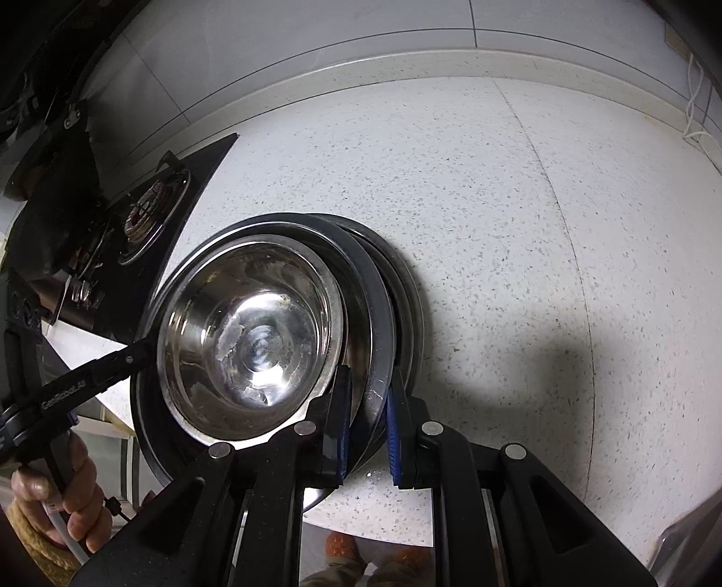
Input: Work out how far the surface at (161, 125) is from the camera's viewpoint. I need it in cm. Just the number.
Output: 43.4
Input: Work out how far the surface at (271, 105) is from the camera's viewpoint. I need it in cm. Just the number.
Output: 40.2
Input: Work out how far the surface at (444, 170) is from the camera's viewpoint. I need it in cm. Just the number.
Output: 23.8
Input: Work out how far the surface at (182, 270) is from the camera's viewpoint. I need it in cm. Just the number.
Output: 16.8
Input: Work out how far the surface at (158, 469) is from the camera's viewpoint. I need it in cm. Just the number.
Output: 11.0
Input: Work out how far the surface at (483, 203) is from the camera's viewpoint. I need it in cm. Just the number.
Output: 21.0
